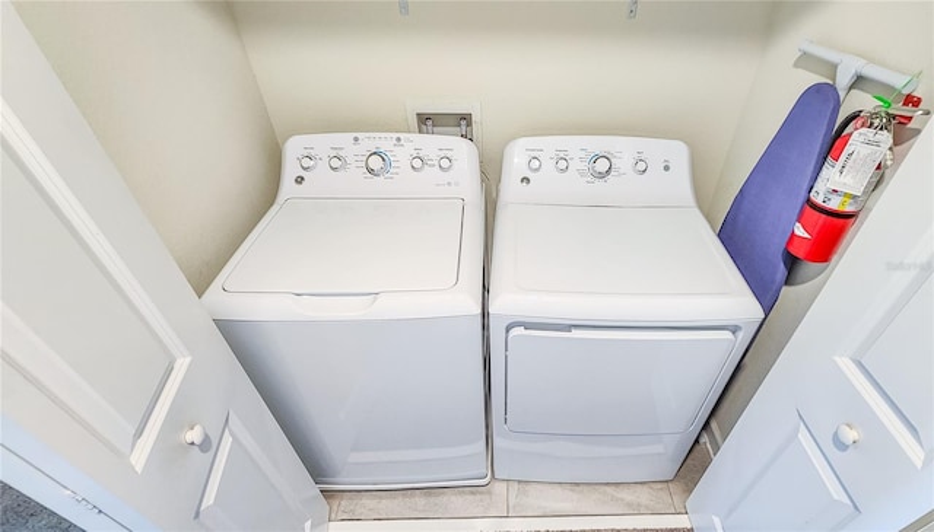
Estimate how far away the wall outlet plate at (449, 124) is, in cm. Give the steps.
Edge pixels: (408, 127), (483, 127)
Real size ≈ 26.2 cm
Size in pixels = 483 − 408 = 75 px
Focal length ≈ 450 px
Depth = focal length × real size ÷ size in pixels = 450 × 26.2 ÷ 75 = 157.2 cm
